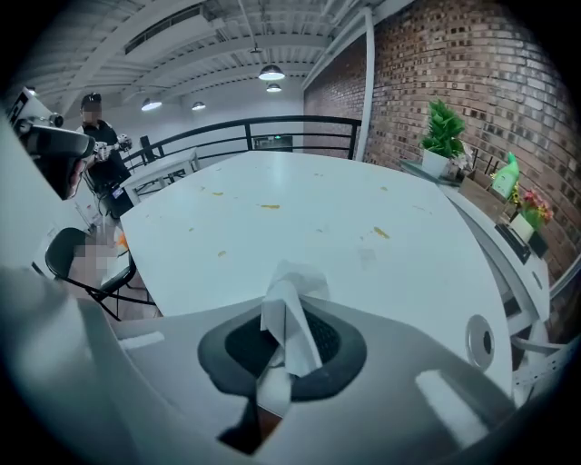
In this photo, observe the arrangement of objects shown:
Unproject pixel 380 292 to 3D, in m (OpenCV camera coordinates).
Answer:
(0.088, 0.064, 0.105)

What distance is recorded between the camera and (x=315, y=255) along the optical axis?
0.143 m

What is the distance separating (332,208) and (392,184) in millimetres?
223

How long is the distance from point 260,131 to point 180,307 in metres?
6.449

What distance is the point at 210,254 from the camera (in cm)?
14.7

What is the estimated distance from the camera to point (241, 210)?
214mm

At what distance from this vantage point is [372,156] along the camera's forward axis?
1.455 metres

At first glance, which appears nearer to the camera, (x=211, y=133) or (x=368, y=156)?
(x=368, y=156)

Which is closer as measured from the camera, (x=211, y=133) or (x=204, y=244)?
(x=204, y=244)

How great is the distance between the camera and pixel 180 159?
0.753m

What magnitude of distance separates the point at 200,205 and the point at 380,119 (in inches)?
76.90

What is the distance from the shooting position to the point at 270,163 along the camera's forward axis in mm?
415

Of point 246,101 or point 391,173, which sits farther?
point 246,101

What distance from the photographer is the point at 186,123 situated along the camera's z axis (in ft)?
13.301

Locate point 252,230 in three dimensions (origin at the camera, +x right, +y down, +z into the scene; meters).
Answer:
(-0.045, 0.007, 0.178)

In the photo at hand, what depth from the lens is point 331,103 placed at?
227.0 centimetres

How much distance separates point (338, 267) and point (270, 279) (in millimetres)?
69
